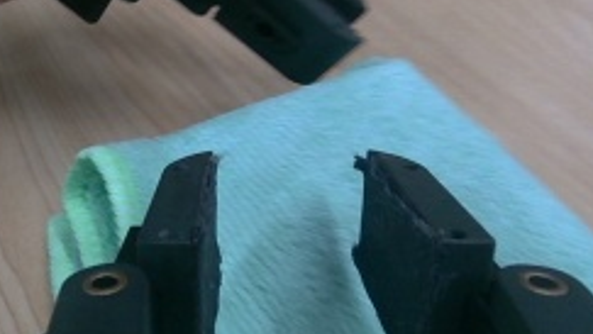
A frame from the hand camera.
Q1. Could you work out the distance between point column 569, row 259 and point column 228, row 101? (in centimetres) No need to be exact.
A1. 13 cm

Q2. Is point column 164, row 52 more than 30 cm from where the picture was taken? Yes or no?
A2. no

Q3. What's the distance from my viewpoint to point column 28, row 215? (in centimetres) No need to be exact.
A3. 17 cm

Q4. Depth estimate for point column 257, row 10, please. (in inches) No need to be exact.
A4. 6 in

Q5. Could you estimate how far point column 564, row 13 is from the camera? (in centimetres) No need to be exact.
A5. 24 cm

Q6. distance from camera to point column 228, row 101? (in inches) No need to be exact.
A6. 8 in

